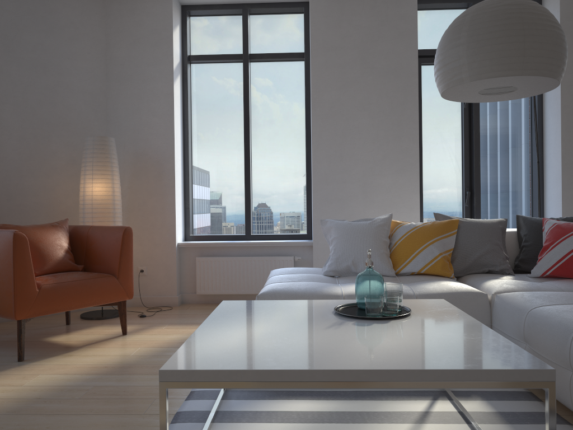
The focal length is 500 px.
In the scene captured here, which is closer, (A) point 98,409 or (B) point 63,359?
(A) point 98,409

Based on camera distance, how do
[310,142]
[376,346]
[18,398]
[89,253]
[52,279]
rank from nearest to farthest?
[376,346] → [18,398] → [52,279] → [89,253] → [310,142]

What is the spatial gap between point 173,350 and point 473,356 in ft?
7.23

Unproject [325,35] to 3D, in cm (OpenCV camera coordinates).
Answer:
(36, -168, 465)

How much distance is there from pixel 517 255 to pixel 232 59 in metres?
3.28

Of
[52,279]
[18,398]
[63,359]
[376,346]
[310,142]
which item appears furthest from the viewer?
[310,142]

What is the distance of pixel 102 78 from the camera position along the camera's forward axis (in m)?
4.71

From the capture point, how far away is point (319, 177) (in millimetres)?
4664

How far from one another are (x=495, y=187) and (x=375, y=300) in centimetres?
360

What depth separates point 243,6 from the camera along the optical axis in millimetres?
5021

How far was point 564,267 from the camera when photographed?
314 cm

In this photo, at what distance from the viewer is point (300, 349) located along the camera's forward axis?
1580mm

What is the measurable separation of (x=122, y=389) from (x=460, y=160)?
3935 millimetres

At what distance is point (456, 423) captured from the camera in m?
2.02

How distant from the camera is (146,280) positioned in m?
4.73

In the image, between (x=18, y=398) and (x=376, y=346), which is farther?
(x=18, y=398)

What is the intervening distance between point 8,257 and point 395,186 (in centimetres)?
321

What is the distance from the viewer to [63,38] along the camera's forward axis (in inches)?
176

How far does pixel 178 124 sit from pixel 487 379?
410cm

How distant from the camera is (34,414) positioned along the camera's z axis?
2199 millimetres

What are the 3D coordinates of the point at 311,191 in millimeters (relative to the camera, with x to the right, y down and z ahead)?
(252, -235, 4910)

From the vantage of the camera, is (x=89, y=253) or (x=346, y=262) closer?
(x=346, y=262)

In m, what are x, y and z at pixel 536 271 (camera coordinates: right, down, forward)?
(1.65, 0.37, 3.27)
